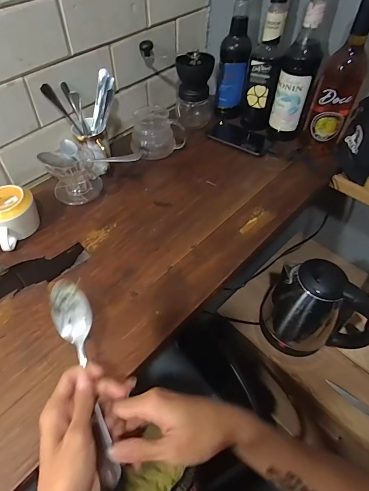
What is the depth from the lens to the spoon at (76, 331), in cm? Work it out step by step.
Edges: (59, 279), (119, 480)
Real span across the view: about 22.1 cm
Span in pixels = sqrt((119 - 59)^2 + (480 - 279)^2) = 210 px
Focal length: about 310 px
Depth = focal length * real span / span in pixels = 310 * 22.1 / 210 = 32.6 cm
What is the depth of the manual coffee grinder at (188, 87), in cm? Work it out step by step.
Edges: (148, 39), (200, 128)
Real span across the view: about 25.0 cm
Span in pixels = sqrt((200 - 148)^2 + (128 - 39)^2) = 103 px
Depth = focal length * real span / span in pixels = 310 * 25.0 / 103 = 75.2 cm
